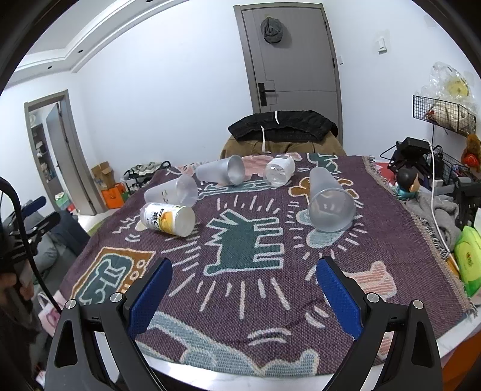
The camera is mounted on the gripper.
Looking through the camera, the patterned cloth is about 222 millimetres away.
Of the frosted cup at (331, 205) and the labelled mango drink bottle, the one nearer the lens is the frosted cup.
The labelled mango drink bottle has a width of 57 millimetres.
